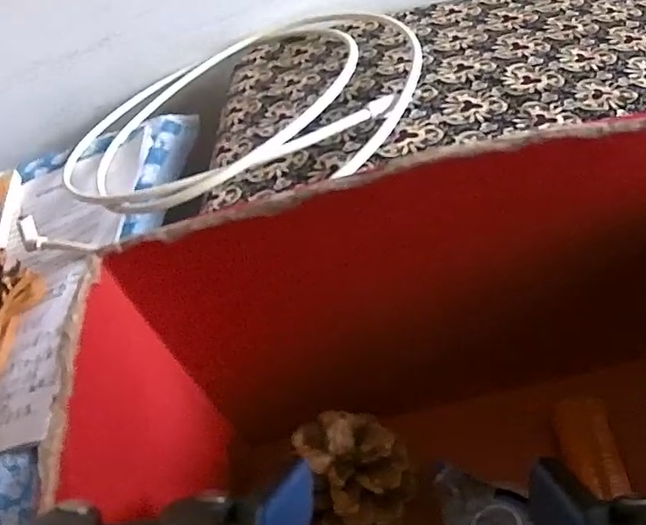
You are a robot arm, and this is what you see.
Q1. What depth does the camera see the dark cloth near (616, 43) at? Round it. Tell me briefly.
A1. About 16 inches from the camera.

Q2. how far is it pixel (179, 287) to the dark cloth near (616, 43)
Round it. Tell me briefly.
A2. approx 15 inches

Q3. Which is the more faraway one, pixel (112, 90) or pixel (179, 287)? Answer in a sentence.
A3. Pixel (112, 90), it's more distant.

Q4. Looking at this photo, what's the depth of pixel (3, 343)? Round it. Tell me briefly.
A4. Looks like 15 inches.

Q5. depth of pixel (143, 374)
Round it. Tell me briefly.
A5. Around 7 inches.

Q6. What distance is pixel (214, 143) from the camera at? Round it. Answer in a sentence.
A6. That's 20 inches.

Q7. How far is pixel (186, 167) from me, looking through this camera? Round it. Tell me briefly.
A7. Around 19 inches.

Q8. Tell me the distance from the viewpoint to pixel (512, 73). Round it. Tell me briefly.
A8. Somewhere near 16 inches.

